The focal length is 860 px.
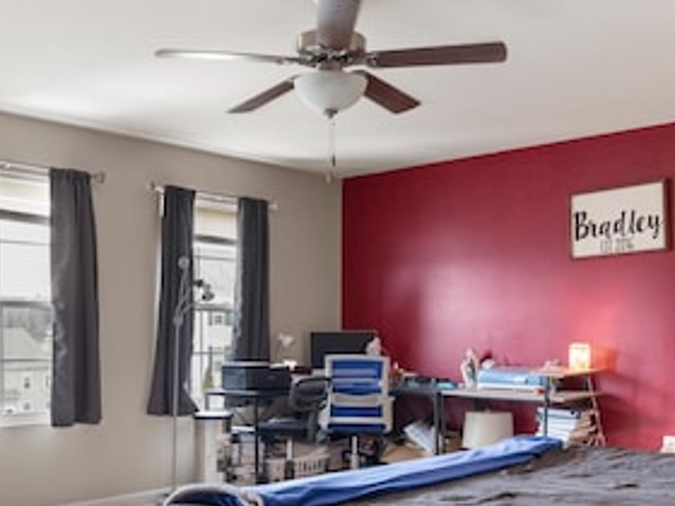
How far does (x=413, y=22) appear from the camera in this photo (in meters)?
3.65

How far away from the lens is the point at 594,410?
539 cm

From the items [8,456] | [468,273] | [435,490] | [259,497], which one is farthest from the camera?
[468,273]

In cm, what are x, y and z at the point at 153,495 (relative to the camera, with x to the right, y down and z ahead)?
(-121, 159, 549)

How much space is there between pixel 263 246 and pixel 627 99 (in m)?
2.69

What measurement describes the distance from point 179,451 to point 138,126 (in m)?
2.15

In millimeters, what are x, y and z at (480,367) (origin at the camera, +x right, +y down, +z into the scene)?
(1003, 808, 5990)

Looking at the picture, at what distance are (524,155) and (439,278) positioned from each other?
1.07 metres

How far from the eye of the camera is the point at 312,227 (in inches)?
269

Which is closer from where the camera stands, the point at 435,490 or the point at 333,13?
the point at 435,490

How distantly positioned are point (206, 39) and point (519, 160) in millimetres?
2805

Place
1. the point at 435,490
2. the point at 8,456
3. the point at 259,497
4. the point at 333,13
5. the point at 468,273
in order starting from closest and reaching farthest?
1. the point at 259,497
2. the point at 435,490
3. the point at 333,13
4. the point at 8,456
5. the point at 468,273

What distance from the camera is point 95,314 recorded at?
16.9 feet

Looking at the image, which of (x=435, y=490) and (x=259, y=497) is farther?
(x=435, y=490)

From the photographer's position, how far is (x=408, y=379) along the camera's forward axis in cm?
614

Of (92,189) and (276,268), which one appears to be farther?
(276,268)

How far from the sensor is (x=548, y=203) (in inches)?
228

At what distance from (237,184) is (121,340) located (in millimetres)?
1482

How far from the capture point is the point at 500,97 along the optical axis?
15.4ft

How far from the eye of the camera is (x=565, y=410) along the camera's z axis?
17.8 ft

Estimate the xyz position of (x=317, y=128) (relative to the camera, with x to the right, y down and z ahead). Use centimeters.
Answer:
(-13, -74, 531)

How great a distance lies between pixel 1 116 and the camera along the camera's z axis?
5.00 m

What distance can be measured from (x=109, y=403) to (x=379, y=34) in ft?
9.62
